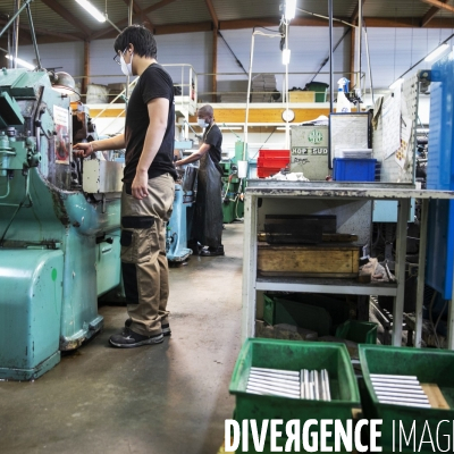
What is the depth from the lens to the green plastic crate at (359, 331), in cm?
214.6
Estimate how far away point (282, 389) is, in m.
1.15
